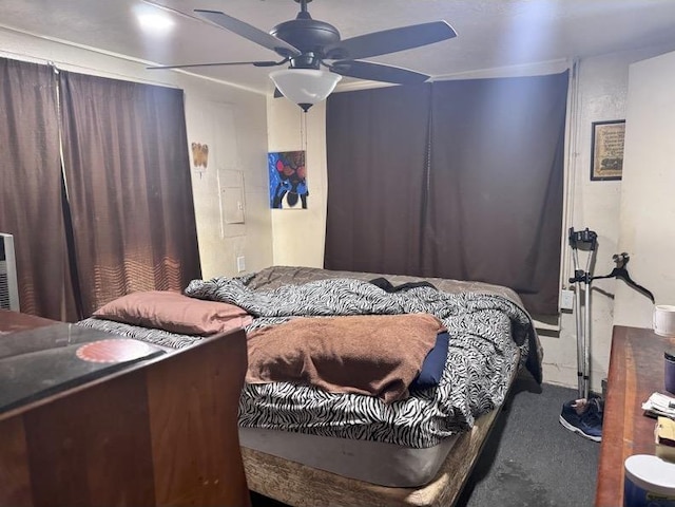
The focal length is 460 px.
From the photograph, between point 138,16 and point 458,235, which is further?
point 458,235

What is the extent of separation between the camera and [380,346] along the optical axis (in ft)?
5.02

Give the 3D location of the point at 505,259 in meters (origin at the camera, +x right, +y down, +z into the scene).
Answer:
(1.15, 0.04, 3.14)

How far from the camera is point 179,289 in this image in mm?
3197

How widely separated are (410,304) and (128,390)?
1778 millimetres

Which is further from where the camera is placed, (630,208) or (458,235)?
(458,235)

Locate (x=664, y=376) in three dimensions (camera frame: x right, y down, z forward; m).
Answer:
(0.98, 0.37, 1.37)

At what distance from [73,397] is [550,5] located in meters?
2.30

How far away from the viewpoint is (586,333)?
292 cm

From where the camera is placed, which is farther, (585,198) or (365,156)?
(365,156)

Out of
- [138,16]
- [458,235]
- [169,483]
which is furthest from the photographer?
[458,235]

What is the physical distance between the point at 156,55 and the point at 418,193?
1.95 meters

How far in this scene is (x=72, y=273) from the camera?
2.63 meters

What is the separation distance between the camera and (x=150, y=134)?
298 centimetres

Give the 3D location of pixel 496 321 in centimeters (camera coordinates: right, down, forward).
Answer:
(77, 33, 223)

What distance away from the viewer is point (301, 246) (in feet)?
13.3

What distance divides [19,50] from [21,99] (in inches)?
10.0

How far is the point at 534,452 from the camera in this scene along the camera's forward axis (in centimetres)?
230

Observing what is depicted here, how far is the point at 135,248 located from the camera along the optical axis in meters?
2.91

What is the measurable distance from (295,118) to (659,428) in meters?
3.42

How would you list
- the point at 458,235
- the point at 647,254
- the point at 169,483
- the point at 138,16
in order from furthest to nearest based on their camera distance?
the point at 458,235, the point at 647,254, the point at 138,16, the point at 169,483

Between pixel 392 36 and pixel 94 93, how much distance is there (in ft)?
6.49

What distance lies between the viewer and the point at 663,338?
1.75 metres
